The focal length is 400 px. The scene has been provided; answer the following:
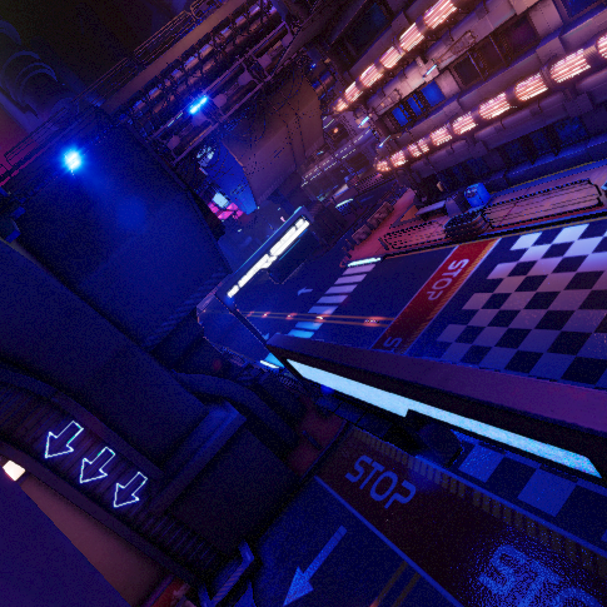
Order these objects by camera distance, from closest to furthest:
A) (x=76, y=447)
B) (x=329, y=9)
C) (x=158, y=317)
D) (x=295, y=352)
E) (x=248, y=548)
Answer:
(x=295, y=352)
(x=76, y=447)
(x=248, y=548)
(x=158, y=317)
(x=329, y=9)

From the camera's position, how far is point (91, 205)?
12.5 m

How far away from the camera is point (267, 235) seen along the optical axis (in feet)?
230

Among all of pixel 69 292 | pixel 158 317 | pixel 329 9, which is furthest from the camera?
pixel 329 9

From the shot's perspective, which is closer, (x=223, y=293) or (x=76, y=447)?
(x=76, y=447)

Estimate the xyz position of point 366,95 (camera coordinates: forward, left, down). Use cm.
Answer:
(2528, -355, -1217)

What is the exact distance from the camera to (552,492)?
9374 mm

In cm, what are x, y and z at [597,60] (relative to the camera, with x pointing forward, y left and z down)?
(1598, -1035, -852)

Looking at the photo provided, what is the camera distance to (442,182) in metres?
24.5

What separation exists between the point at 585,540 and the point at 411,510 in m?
4.19

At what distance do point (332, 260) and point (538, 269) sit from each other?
21.5 meters

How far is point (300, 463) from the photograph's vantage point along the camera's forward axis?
1602 cm

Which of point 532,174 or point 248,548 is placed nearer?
point 248,548

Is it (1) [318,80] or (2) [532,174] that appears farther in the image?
(1) [318,80]

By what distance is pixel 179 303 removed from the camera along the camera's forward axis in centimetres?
1628

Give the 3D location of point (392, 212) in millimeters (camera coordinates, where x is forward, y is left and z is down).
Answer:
(34639, -7165, -7376)

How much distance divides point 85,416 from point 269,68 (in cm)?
3070

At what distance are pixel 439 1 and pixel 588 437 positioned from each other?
68.8 ft

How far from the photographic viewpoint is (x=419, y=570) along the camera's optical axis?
978 cm

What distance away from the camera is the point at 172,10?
6042cm

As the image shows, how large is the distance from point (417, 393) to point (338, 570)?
10.5m

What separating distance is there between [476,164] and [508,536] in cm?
2077

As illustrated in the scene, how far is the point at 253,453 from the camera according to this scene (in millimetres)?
14510
